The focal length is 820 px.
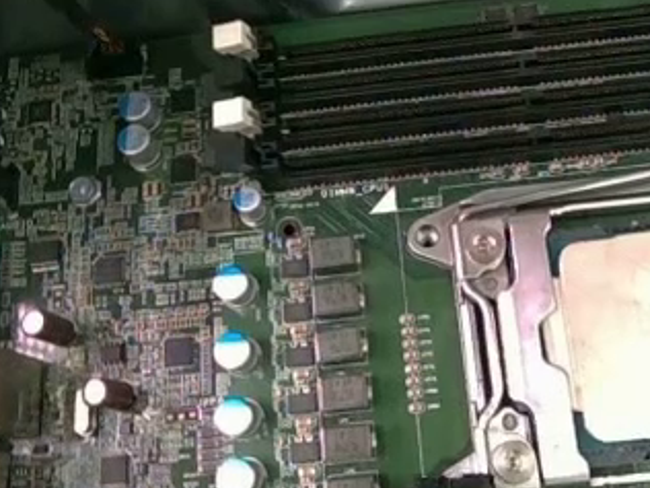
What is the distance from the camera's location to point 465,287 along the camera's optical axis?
0.182m

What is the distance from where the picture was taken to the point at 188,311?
19.4 cm

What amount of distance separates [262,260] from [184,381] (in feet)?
0.106

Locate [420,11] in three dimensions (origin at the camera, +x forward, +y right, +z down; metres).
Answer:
(0.208, 0.025, -0.060)

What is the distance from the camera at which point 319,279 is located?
0.189 m

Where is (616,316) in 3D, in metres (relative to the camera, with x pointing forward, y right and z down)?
(0.172, 0.063, 0.016)

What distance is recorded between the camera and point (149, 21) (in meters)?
0.212

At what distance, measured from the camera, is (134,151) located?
0.199m

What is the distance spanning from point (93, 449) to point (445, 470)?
7.8 centimetres

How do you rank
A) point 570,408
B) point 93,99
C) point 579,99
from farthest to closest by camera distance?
point 93,99 → point 579,99 → point 570,408

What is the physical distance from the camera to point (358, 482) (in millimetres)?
172

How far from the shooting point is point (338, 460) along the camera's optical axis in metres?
0.175

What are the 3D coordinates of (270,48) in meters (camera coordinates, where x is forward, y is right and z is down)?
(0.197, -0.013, -0.047)

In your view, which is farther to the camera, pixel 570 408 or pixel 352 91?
pixel 352 91

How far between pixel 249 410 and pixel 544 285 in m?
0.069

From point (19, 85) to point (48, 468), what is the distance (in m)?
0.097

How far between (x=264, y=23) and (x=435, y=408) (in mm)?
108

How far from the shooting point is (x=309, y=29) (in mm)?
211

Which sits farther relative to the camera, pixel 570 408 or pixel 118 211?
pixel 118 211

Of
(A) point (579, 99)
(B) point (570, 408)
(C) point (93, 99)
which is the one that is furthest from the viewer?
(C) point (93, 99)

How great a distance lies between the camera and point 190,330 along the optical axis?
0.633 feet

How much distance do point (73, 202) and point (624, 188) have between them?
133mm
